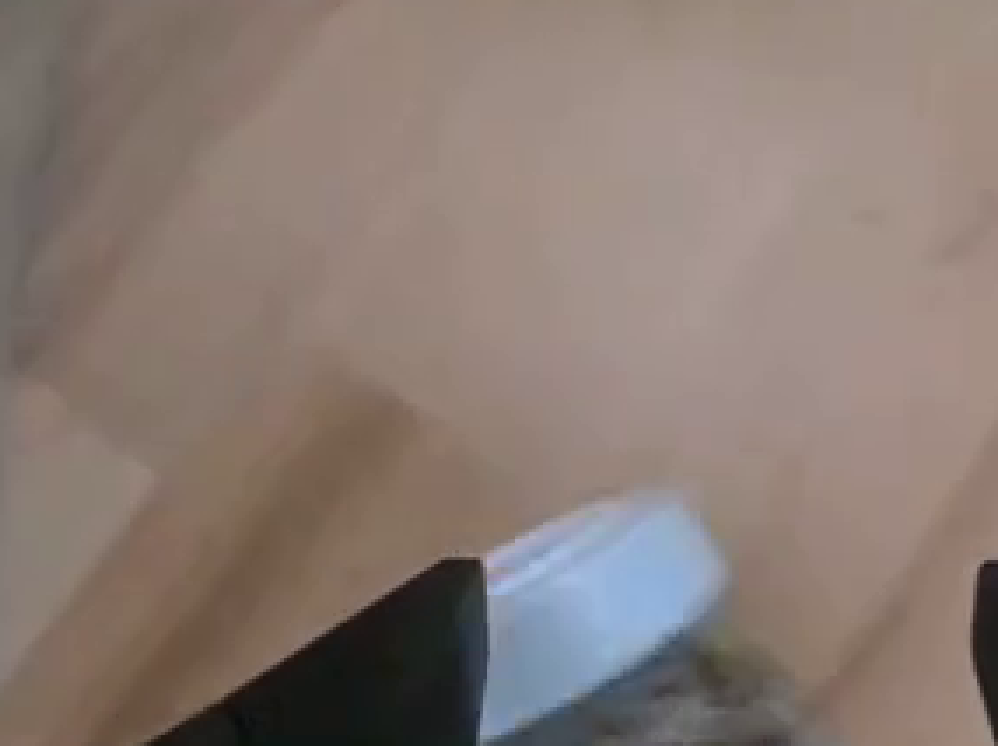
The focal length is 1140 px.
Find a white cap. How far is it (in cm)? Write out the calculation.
Pixel: (607, 583)
Endpoints: (541, 530), (615, 677)
Apparent span = sqrt((615 - 541)**2 + (677 - 530)**2) = 165 px
Real span ~ 1.9 cm
Distance = focal length * real span / apparent span = 1140 * 1.9 / 165 = 13.1 cm
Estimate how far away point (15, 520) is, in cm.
14.7
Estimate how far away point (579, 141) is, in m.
0.162
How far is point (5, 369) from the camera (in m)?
0.148
